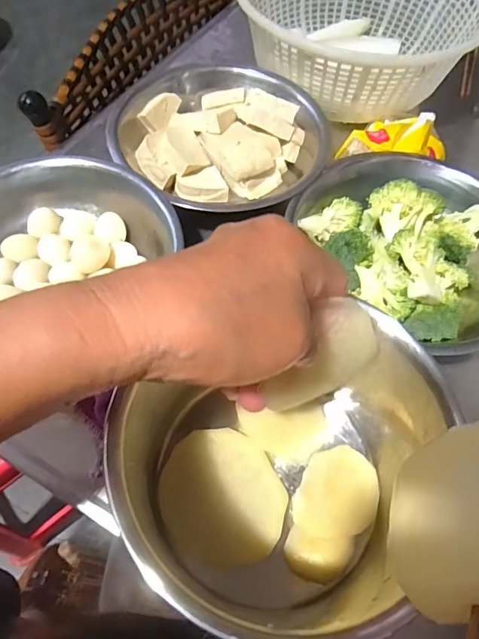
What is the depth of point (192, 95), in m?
0.37
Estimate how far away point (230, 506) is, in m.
0.27
